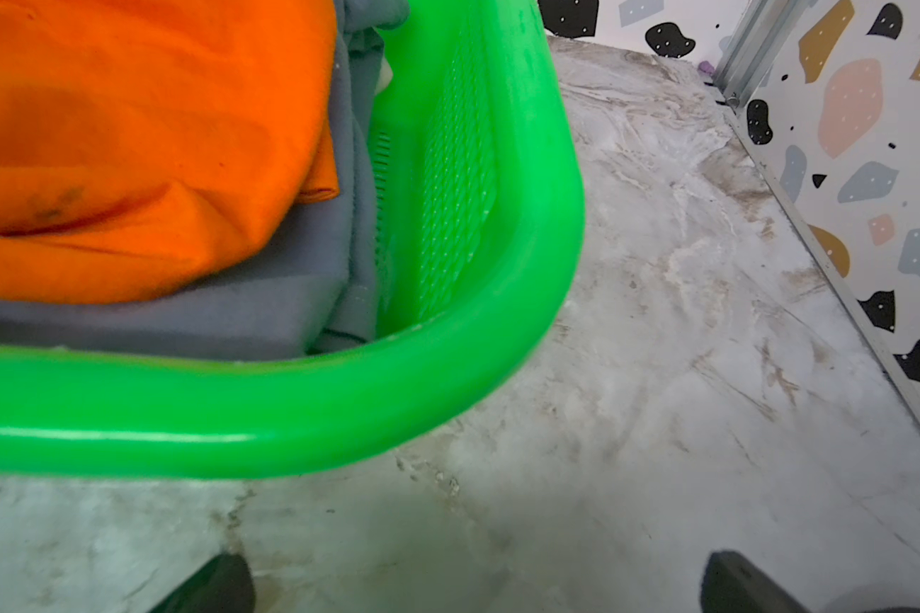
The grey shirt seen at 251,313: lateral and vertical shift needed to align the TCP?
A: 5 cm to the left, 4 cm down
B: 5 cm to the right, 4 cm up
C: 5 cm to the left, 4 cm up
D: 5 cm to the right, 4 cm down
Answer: C
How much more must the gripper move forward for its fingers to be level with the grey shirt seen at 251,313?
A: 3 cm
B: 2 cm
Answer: A
